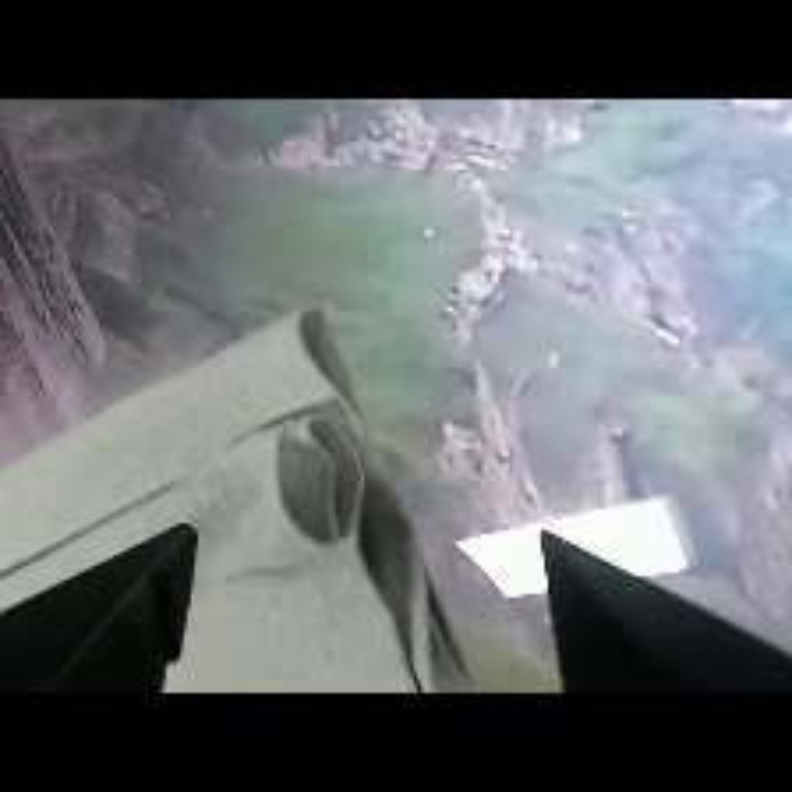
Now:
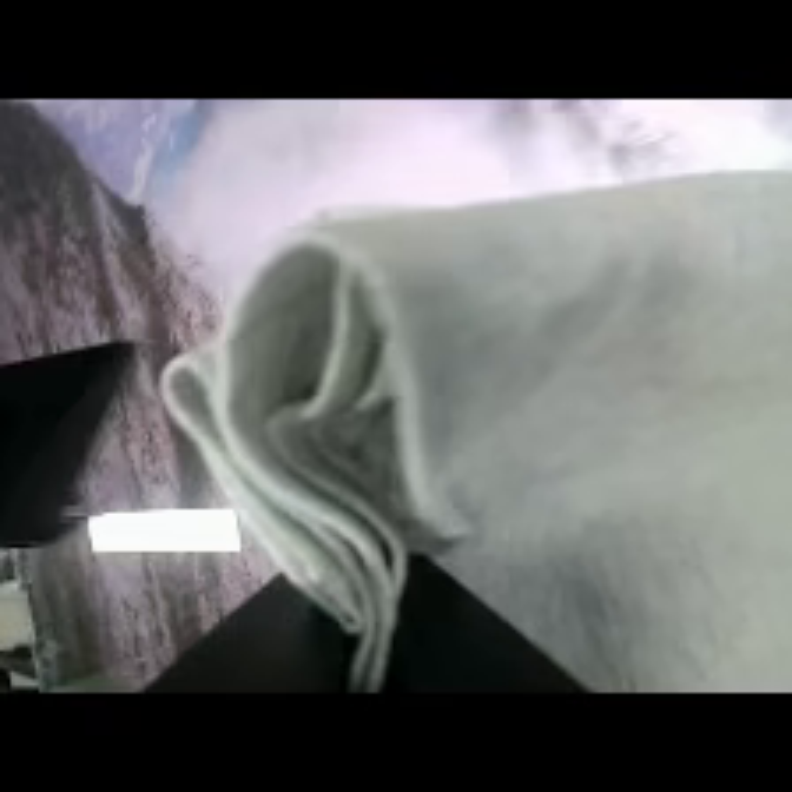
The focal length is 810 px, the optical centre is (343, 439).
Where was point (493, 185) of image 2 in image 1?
out of view
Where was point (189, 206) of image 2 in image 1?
out of view
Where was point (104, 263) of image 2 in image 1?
out of view
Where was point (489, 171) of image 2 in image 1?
out of view
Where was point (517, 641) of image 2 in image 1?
on the gripper
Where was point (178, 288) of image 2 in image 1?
out of view
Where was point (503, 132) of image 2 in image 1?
out of view
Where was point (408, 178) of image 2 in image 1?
out of view
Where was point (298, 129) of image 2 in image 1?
out of view
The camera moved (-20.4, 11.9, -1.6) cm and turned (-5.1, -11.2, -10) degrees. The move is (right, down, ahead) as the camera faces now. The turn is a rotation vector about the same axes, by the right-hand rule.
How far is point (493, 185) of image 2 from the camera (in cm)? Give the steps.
Same point in image 1: out of view, so can't triangulate
Estimated depth: about 47.5 cm
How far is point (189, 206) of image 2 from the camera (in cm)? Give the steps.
Same point in image 1: out of view, so can't triangulate
Estimated depth: about 67.1 cm
